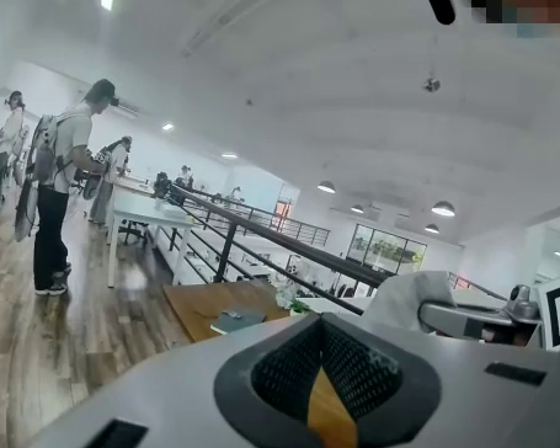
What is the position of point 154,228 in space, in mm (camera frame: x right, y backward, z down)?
(-2160, -3014, 70)

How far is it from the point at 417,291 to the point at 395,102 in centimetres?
360.5

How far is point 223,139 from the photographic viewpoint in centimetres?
403.7

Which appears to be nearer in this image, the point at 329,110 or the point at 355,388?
the point at 355,388

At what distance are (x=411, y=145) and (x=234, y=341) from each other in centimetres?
457.9

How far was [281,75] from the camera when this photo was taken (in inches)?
116.73

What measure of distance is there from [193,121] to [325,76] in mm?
2666

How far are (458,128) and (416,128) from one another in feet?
2.607

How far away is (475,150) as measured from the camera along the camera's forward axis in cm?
225.8

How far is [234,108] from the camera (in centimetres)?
388.4

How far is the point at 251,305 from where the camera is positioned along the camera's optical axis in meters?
0.804

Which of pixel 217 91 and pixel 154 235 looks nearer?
pixel 154 235

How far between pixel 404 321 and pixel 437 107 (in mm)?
3595

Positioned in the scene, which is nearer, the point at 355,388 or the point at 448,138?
the point at 355,388

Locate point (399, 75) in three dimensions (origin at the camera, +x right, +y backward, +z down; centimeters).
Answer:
(162.7, -192.1, -220.8)

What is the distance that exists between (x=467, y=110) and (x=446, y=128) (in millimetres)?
606

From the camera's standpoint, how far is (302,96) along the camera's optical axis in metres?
3.386

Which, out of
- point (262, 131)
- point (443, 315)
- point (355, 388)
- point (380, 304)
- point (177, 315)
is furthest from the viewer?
point (262, 131)

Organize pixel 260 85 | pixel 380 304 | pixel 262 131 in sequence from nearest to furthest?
pixel 380 304, pixel 260 85, pixel 262 131

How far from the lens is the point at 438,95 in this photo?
71.77 inches

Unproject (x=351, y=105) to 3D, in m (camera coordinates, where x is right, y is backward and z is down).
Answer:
(1.290, -3.050, -2.318)

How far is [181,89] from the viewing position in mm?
3030

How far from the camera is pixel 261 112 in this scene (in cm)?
426.0
